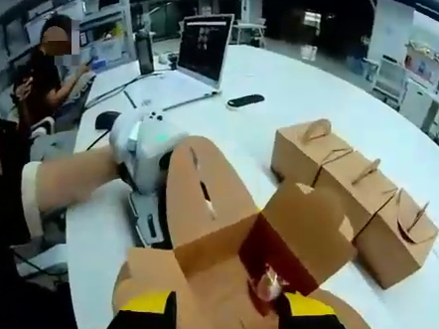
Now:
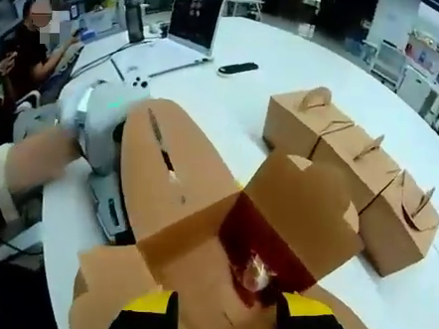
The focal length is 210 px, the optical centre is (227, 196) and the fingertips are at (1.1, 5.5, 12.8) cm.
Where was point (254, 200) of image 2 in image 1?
[270, 220]
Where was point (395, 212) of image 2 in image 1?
[392, 229]
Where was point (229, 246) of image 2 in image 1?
[248, 263]
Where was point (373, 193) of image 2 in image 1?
[370, 213]
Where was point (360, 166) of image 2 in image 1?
[357, 189]
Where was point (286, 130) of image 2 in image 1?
[291, 161]
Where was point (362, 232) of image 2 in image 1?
[358, 244]
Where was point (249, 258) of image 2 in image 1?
[264, 271]
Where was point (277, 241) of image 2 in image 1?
[288, 252]
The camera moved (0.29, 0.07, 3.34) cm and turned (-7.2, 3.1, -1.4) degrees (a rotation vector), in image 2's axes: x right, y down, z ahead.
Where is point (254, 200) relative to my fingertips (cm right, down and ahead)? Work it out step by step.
In image 1: (270, 220)
Lens distortion: small
Without the rotation = (270, 220) rotated by (7.2, -3.1, 1.4) degrees = (258, 194)
Disparity in y = 194 - 200 = -6 px, too small to triangulate
Estimated depth ≈ 16.1 cm
Right of the camera = (x - centre x) * depth / focal length = (254 - 227) * 16.1 / 210 = 2.1 cm
Down from the camera = (y - centre y) * depth / focal length = (200 - 196) * 16.1 / 210 = 0.3 cm
From the fingertips = (right, down, depth) - fingertips = (2.1, 0.3, 16.1) - (1.1, 5.5, 12.8) = (1.0, -5.2, 3.3) cm
Between the fingers? no
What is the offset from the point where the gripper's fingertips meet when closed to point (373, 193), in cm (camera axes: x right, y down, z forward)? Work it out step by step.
In image 1: (370, 213)
Lens distortion: noticeable, but triangulation still works here
Without the rotation = (370, 213) rotated by (7.2, -3.1, 1.4) degrees = (353, 190)
Disparity in x = 353 - 373 = -20 px
Pixels from centre = 353 - 227 = 126 px
Depth = (focal length * move right - pixels from centre * move ahead) / disparity = (210 * 0.29 - 126 * 3.34) / (-20) = (60.9 - 420.84) / (-20) = -359.94 / (-20) = 18.0 cm
Right of the camera ≈ 15.3 cm
Down from the camera ≈ -0.3 cm
From the fingertips = (right, down, depth) - fingertips = (15.3, -0.3, 18.0) - (1.1, 5.5, 12.8) = (14.2, -5.8, 5.2) cm
Between the fingers? no
